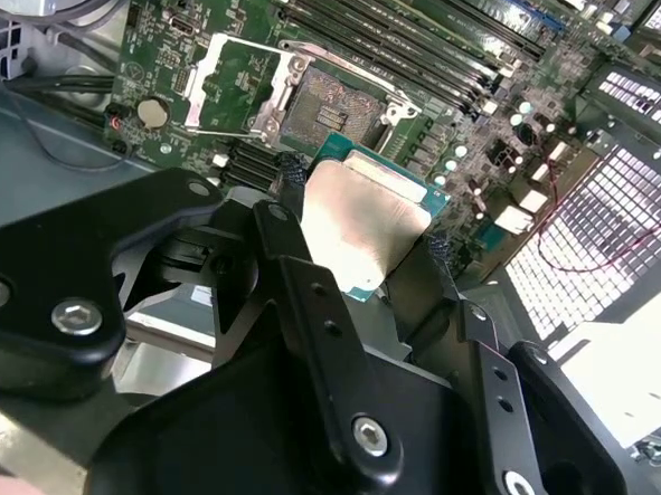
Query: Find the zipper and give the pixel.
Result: Zipper not found
Query: Point to the cpu, then give the depth in inches.
Result: (364, 225), 6 inches
Query: depth of point (473, 360)
Result: Approximately 4 inches
